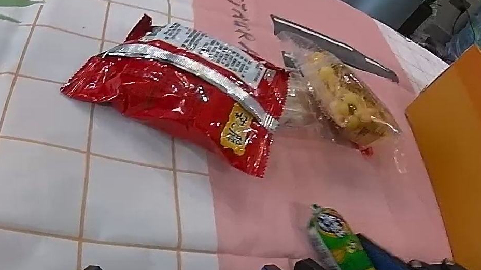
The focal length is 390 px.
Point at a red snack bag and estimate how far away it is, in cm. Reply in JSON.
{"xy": [198, 89], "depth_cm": 22.1}
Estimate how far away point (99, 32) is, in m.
0.260
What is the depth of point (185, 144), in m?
0.236
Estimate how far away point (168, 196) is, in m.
0.214
